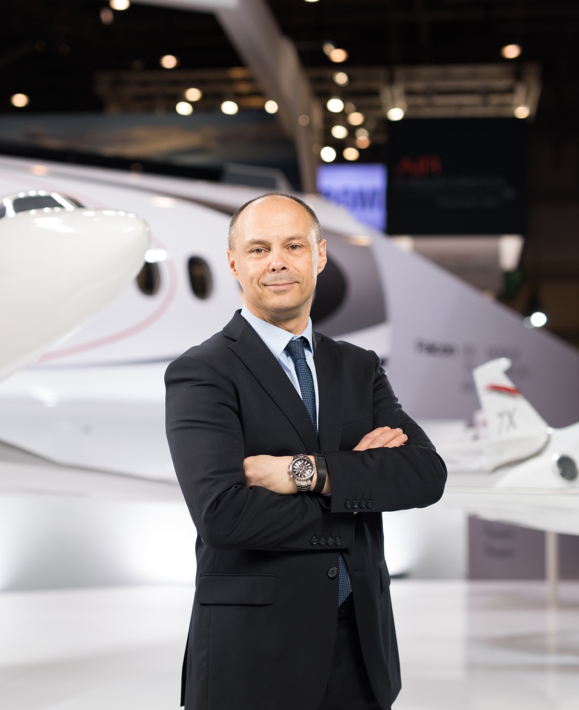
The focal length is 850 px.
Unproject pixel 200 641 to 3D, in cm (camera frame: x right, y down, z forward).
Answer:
(-20, 65, 193)

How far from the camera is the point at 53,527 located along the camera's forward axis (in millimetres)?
7993

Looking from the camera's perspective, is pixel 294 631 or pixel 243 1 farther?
pixel 243 1

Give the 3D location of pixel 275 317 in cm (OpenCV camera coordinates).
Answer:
(-3, -9, 213)

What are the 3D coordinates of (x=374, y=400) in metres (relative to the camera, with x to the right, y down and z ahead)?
(0.23, 0.13, 2.36)

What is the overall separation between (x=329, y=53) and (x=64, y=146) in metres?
5.28

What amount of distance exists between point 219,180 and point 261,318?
7.63 metres

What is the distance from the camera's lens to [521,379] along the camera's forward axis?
11.3 meters

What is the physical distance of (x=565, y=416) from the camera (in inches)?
476

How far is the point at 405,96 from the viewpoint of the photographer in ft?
60.5

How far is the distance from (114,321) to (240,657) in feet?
19.0

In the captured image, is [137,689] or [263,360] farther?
[137,689]

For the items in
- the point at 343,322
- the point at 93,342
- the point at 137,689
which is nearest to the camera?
the point at 137,689

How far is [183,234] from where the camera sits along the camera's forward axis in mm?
8042

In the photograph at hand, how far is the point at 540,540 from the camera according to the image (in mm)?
9962

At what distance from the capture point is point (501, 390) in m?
6.31

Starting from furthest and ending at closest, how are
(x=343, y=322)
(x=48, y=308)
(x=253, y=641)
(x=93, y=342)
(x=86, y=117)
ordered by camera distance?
(x=86, y=117), (x=343, y=322), (x=93, y=342), (x=48, y=308), (x=253, y=641)

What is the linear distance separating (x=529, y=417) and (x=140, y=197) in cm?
407

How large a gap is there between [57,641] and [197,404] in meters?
4.68

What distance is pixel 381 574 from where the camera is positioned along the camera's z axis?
2117mm

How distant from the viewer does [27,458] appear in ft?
15.8

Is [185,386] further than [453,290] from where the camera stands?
No

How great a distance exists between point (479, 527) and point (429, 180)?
606 centimetres
